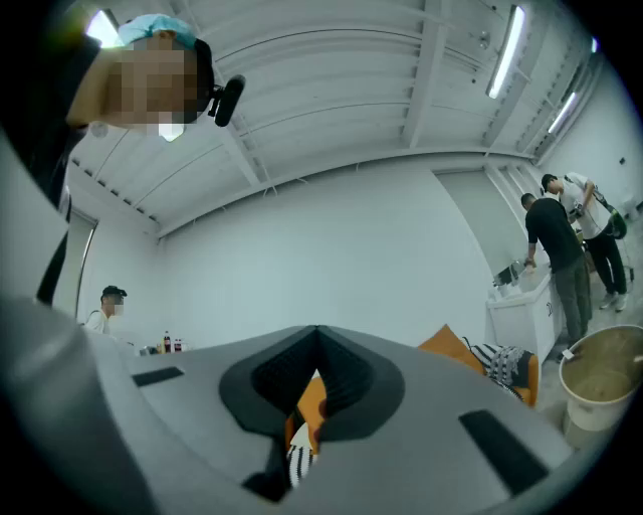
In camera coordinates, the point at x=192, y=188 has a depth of 1.3 meters.
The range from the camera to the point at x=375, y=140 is 1.5 meters.
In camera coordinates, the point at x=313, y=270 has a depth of 1.2 meters.
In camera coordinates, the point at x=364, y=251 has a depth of 1.2 meters.
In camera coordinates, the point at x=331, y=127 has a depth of 1.2 meters.
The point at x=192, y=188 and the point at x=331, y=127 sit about 1.6 meters from each other.
